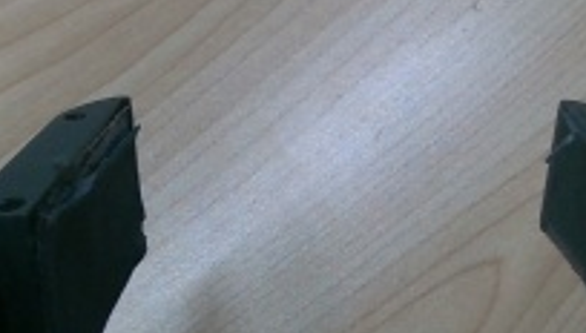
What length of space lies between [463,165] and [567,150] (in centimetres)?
5.8

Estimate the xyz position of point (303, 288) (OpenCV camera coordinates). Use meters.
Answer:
(0.002, 0.028, 0.145)

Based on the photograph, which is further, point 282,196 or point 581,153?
point 282,196

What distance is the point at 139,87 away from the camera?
16.4cm

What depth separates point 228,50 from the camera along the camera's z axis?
0.554 feet

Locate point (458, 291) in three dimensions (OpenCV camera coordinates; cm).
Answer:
(3.8, 2.9, 14.5)

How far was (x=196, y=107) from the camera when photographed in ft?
0.532

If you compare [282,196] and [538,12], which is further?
[538,12]

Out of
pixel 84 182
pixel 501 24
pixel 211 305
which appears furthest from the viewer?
pixel 501 24

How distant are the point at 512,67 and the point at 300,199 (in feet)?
0.227

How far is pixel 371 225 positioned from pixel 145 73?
0.072 metres

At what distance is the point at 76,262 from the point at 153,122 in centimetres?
8.0

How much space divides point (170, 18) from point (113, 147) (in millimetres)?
84

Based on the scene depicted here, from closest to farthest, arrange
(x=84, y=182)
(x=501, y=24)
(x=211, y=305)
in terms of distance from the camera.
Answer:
(x=84, y=182)
(x=211, y=305)
(x=501, y=24)

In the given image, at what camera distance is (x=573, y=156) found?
98 mm

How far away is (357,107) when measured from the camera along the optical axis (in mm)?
163

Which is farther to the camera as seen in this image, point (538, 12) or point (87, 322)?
point (538, 12)

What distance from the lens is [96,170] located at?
91 mm

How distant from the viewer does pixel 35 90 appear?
0.164 meters

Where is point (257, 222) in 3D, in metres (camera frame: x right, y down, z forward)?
(-0.009, 0.013, 0.151)

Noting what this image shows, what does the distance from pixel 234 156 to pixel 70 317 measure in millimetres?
79

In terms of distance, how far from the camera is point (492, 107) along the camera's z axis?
163 millimetres

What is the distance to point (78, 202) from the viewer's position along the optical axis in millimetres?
84
